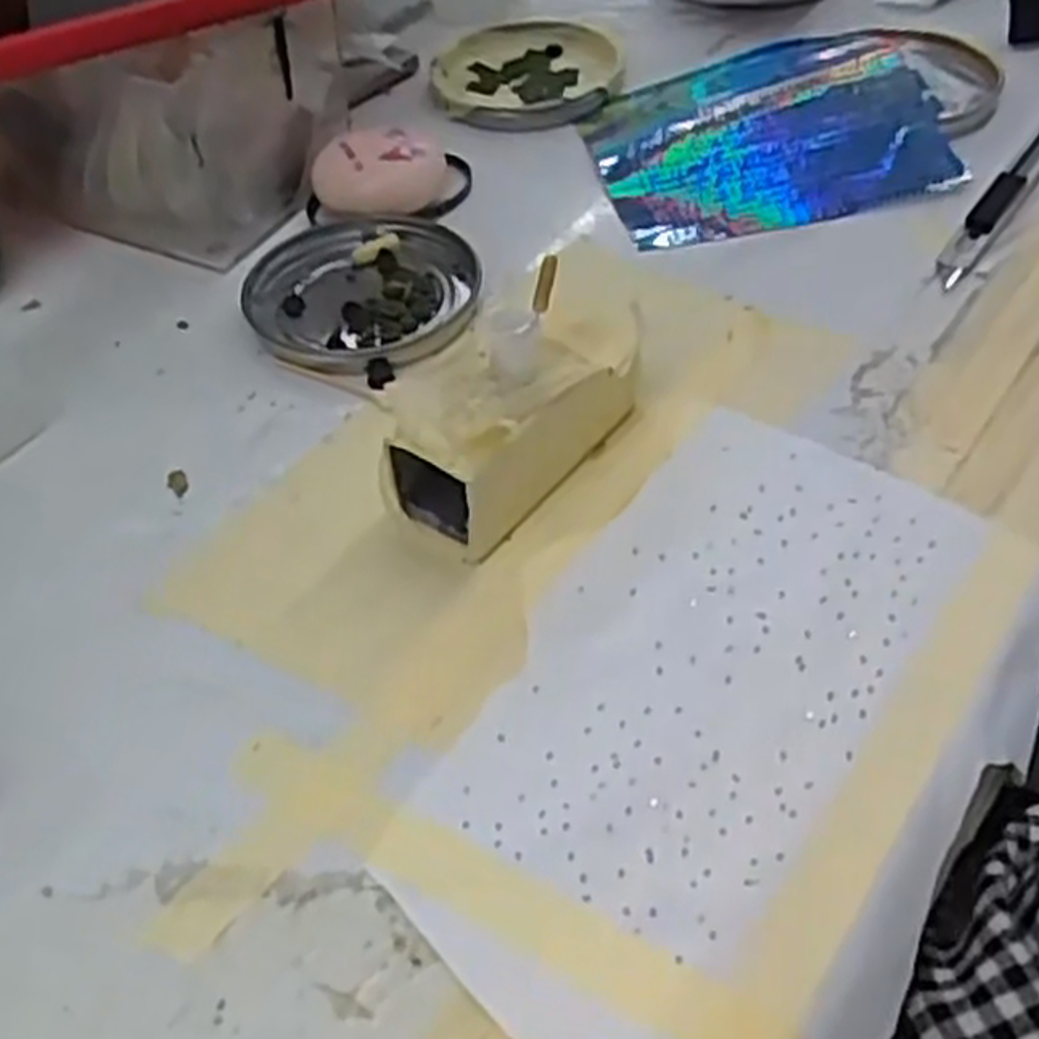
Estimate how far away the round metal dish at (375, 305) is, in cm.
40.7
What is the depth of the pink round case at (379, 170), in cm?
44.0
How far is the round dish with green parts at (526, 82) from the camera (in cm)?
50.9
